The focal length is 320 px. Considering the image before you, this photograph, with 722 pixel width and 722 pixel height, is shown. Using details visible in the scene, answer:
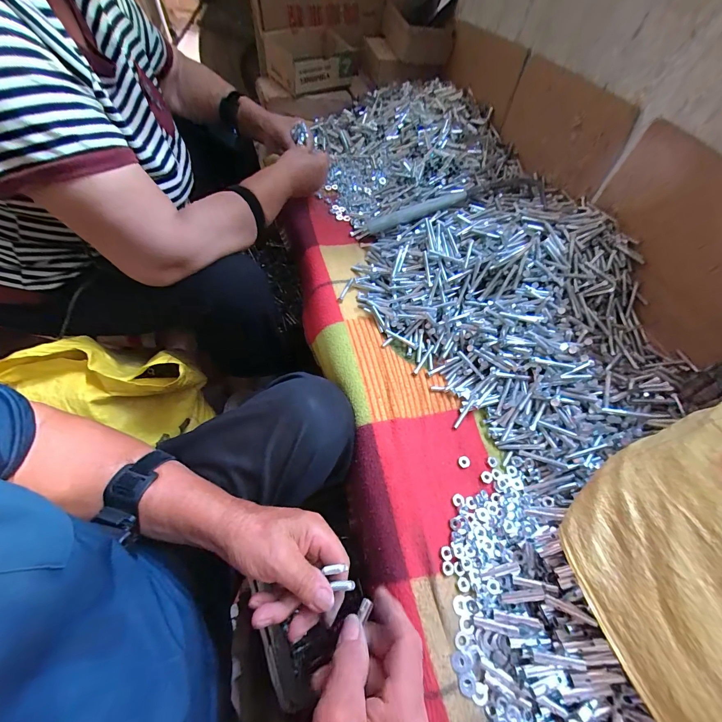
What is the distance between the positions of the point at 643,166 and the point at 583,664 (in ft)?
2.048

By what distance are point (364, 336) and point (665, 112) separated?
0.496 metres

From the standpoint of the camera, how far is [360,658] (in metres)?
0.250

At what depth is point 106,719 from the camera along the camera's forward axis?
209mm

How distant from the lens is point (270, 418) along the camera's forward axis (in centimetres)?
36.2

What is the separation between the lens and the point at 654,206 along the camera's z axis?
46.7 cm

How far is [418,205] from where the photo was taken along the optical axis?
57.6 centimetres

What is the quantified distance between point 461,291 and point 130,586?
522mm

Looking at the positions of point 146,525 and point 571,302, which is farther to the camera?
point 571,302

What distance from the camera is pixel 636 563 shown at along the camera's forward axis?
283 millimetres

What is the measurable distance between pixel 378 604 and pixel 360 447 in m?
0.173

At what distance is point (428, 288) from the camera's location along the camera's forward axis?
50.8 cm

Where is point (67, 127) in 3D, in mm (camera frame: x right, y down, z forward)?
(-309, -247, 335)

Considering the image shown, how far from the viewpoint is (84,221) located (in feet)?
1.283

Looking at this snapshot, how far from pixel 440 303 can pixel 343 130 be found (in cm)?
53.4

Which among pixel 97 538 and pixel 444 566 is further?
pixel 444 566

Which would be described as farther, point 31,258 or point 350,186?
point 350,186

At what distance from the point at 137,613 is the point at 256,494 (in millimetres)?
126

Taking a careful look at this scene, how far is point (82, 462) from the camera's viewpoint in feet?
1.004

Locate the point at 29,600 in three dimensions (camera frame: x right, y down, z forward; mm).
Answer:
(-202, 146, 193)

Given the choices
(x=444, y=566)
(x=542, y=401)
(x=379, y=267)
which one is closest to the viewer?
(x=444, y=566)

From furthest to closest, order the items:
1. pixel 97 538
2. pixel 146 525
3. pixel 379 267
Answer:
pixel 379 267 > pixel 146 525 > pixel 97 538

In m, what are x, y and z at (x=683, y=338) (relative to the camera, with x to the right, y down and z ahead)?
(0.453, -0.032, 0.445)
